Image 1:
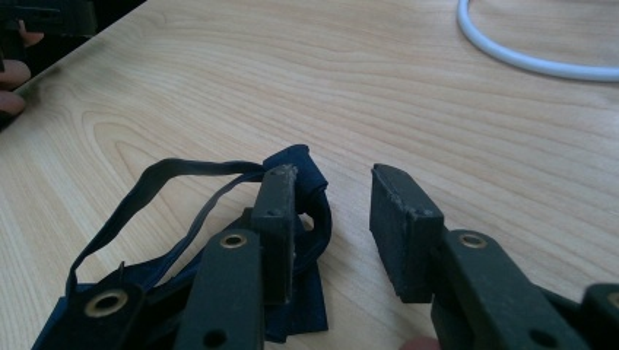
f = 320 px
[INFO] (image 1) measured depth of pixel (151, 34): 30.3 cm
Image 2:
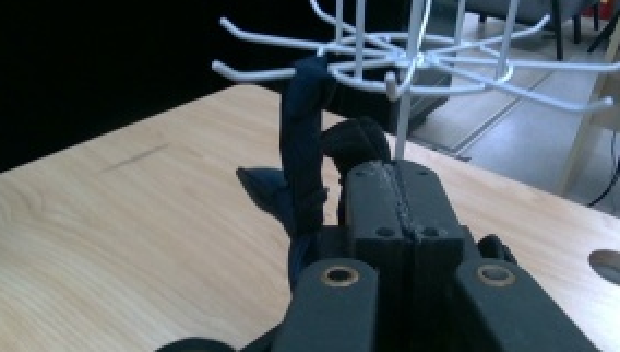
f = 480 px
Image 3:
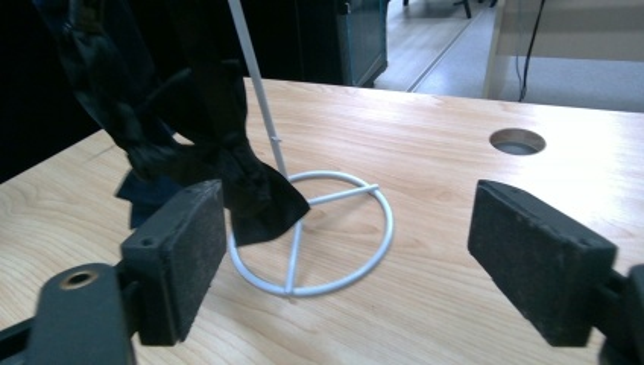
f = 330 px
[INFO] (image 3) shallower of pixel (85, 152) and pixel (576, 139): pixel (576, 139)
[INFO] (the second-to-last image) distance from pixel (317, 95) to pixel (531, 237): 32.1 cm
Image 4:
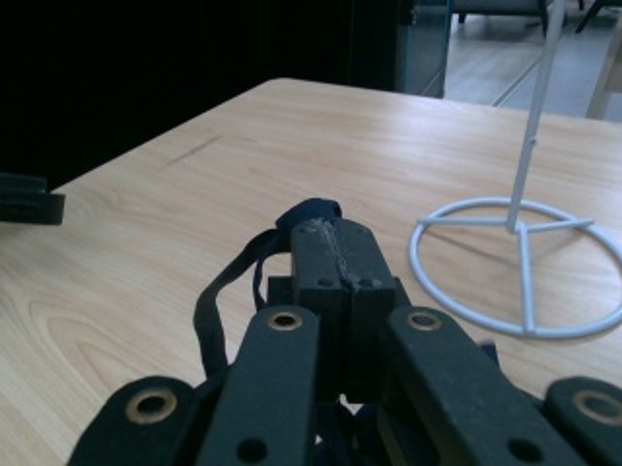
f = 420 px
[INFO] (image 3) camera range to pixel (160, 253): 6.3 cm
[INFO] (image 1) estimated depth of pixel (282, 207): 7.4 cm
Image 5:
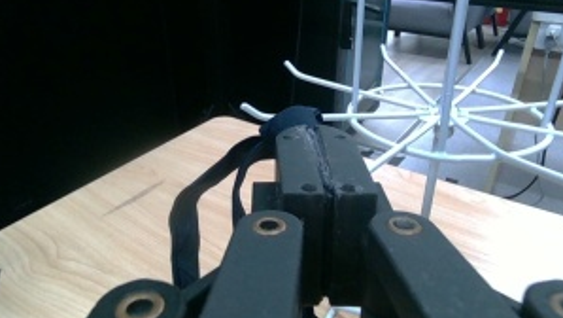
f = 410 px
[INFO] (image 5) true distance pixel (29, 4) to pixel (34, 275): 84.6 cm
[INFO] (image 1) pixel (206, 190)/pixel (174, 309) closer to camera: pixel (174, 309)
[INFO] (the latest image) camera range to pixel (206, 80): 156.6 cm
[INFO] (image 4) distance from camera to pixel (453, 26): 343.4 cm
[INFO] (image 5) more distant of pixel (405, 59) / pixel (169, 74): pixel (405, 59)
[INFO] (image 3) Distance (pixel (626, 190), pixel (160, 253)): 33.4 cm
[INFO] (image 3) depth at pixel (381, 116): 40.4 cm
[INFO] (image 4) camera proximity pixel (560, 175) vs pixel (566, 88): pixel (560, 175)
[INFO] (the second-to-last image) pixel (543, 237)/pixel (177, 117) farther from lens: pixel (177, 117)
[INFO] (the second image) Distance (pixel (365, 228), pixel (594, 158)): 205.1 cm
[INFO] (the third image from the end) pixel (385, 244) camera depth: 24.7 cm
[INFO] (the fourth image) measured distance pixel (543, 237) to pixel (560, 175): 9.4 cm
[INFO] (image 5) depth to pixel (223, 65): 150.5 cm
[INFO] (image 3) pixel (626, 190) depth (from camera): 25.8 cm
